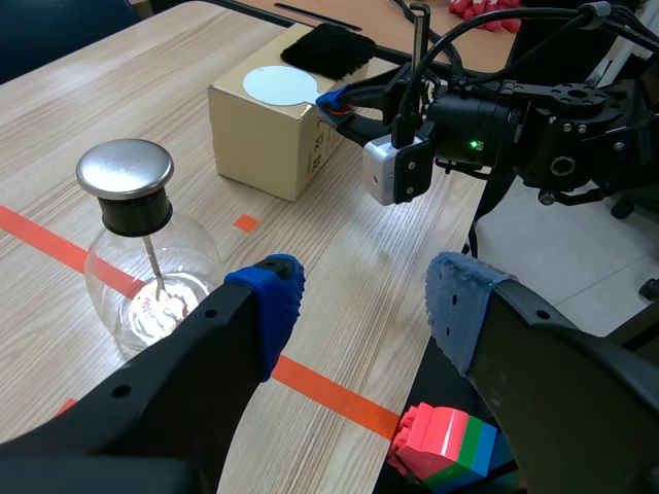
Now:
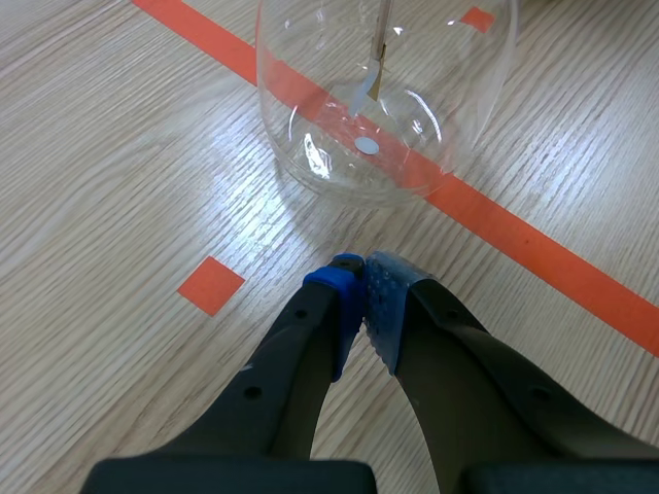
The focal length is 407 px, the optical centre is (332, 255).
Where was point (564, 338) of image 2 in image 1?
[279, 407]
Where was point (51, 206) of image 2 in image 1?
out of view
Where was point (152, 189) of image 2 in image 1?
[31, 362]
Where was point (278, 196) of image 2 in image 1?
[115, 353]
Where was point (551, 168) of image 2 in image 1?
hidden
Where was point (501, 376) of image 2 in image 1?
on the gripper
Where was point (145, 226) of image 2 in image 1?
[26, 387]
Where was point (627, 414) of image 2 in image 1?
[310, 442]
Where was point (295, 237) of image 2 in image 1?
hidden
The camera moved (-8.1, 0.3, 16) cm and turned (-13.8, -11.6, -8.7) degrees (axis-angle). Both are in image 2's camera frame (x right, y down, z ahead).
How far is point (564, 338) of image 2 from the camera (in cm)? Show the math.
In image 1: (279, 407)
Lens distortion: small
Corrected for the turn = (279, 407) rotated by (13.8, 11.6, 8.7) degrees = (349, 299)
Shift in x = 349 - 564 = -215 px
Pixels from centre = 349 - 332 = 17 px
Depth = (focal length × move right - pixels from centre × move ahead) / shift = (407 × (-8.1) - 17 × 16) / (-215) = (-3296.7 - 272) / (-215) = -3568.7 / (-215) = 16.6 cm
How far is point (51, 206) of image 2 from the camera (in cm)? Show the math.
In image 1: out of view, so can't triangulate
Depth by eye ≈ 18.1 cm
